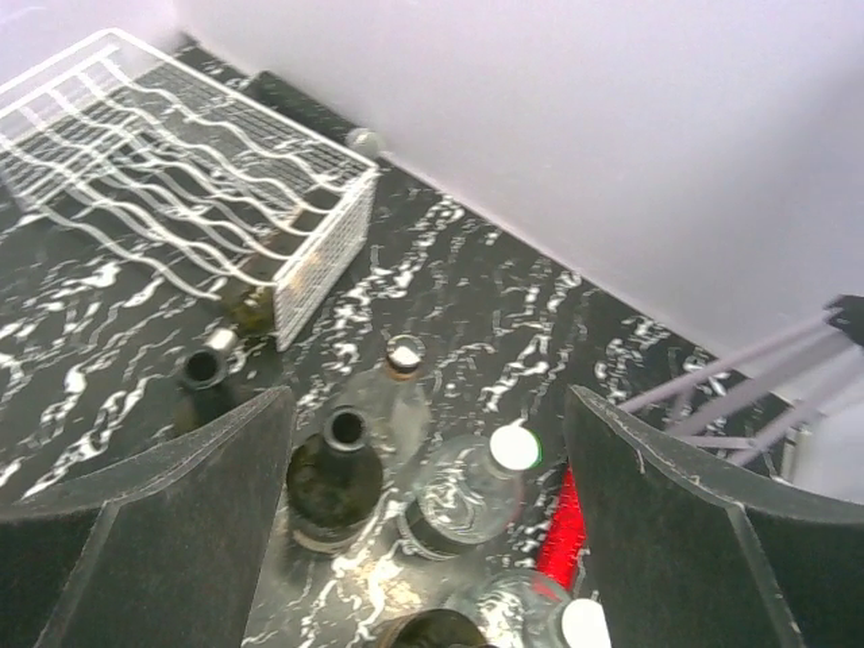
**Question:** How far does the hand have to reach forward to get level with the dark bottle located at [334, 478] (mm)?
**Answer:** Approx. 74 millimetres

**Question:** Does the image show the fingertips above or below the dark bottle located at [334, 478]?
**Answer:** Above

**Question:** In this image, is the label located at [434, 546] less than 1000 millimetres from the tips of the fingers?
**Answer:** Yes

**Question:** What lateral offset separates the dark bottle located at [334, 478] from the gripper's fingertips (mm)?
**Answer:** Left by 65 millimetres

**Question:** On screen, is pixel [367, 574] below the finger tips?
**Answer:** Yes

